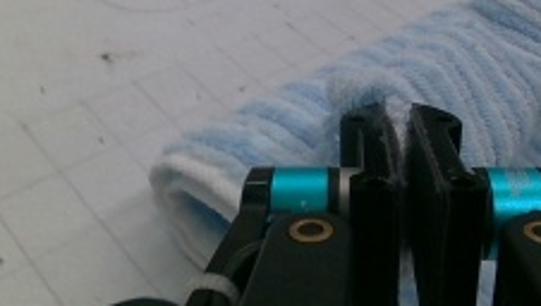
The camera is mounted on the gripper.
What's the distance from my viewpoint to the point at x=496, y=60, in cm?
Roughly 17.1 cm from the viewpoint.
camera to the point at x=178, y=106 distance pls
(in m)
Looks like 0.192 m.
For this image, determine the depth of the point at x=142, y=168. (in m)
About 0.171 m.
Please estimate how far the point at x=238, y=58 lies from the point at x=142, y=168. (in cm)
They're about 6.8 cm apart.
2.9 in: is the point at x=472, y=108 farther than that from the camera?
Yes.
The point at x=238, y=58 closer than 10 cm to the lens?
No.
